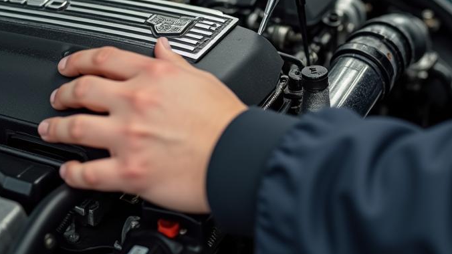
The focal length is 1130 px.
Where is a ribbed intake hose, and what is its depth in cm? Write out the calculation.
Location: (375, 60)
Endpoints: (330, 105), (419, 19)
Apparent span = sqrt((419 - 330)^2 + (105 - 19)^2) = 124 px
Physical span: about 12.7 cm
Distance = focal length * physical span / apparent span = 1130 * 12.7 / 124 = 115.7 cm
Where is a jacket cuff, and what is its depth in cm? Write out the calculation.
Location: (243, 167)
Endpoints: (221, 227), (262, 111)
Apparent span = sqrt((262 - 221)^2 + (227 - 111)^2) = 123 px
Physical span: about 9.7 cm
Distance = focal length * physical span / apparent span = 1130 * 9.7 / 123 = 89.1 cm
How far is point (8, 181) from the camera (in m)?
1.001
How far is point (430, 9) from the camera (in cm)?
139.8
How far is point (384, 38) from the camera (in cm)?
118.1
